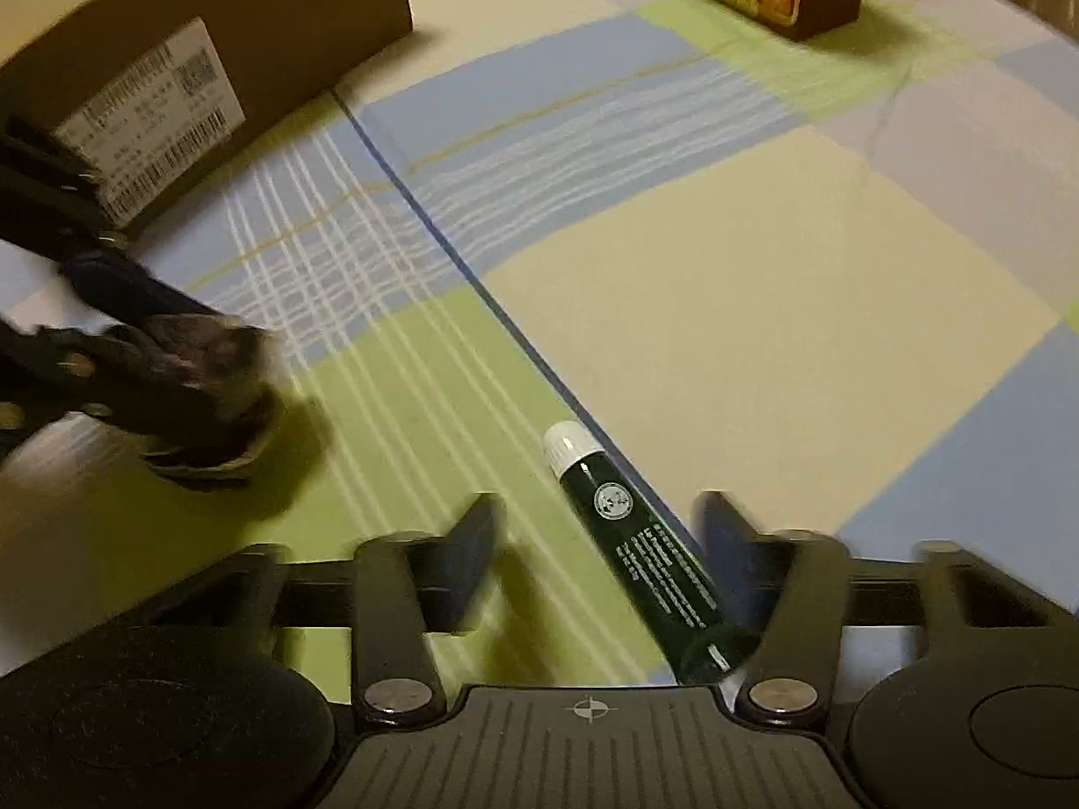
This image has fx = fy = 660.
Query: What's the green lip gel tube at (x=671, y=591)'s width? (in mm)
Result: 18 mm
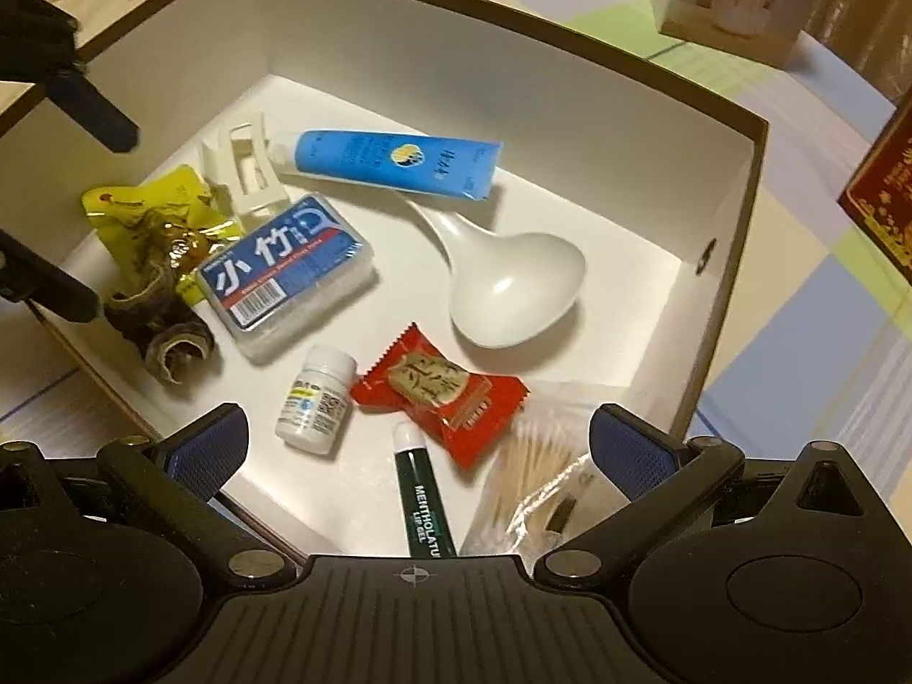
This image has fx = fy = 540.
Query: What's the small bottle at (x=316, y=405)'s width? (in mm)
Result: 28 mm
